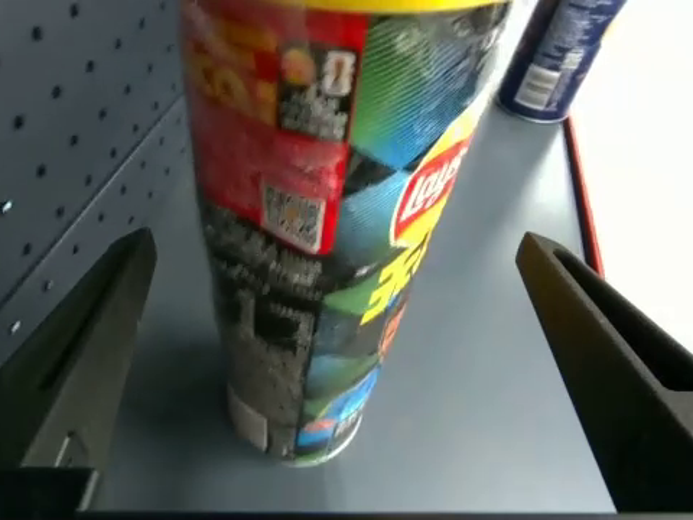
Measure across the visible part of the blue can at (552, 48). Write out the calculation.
Actual size ≈ 5.9 cm
Endpoints: (525, 34), (589, 67)
Size in the image = √((589 - 525)² + (67 - 34)²) = 72 px
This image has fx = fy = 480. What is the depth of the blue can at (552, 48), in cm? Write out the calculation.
Distance = focal length × actual size / size in the image = 480 × 5.9 / 72 = 39.3 cm
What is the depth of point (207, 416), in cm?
24.0
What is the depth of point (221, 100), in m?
0.093
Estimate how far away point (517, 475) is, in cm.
22.5
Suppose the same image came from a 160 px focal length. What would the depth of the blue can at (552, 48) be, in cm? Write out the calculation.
Distance = focal length × actual size / size in the image = 160 × 5.9 / 72 = 13.1 cm
